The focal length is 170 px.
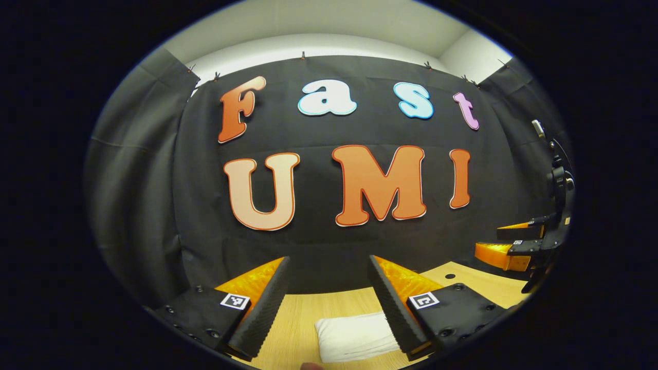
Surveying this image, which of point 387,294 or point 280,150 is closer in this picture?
point 387,294

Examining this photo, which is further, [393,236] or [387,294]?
[393,236]

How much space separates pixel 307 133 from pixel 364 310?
786 mm

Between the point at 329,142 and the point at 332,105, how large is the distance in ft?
0.560

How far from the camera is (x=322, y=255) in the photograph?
1.838 feet

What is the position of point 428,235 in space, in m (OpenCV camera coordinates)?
(0.435, 0.229, 0.589)

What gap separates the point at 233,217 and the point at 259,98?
551mm

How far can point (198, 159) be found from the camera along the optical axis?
0.513m

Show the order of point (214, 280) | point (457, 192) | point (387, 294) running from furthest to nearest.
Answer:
point (457, 192) → point (214, 280) → point (387, 294)

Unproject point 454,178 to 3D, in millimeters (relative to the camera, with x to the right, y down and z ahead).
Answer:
(564, -53, 575)

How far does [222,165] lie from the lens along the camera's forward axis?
20.94 inches

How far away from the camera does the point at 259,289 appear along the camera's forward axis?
0.245 feet

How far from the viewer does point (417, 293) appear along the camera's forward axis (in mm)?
63

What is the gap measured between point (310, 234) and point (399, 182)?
0.380 m

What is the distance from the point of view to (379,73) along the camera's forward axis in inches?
21.52

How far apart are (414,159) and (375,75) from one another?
0.461m

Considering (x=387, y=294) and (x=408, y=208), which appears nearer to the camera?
(x=387, y=294)

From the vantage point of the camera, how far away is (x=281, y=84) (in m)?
0.546

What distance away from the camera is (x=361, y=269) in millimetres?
577

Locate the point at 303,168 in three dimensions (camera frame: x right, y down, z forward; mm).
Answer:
(-83, -75, 546)

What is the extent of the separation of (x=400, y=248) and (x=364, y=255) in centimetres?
15.8

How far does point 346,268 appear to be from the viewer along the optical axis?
0.571 meters

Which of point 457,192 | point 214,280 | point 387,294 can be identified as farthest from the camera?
point 457,192
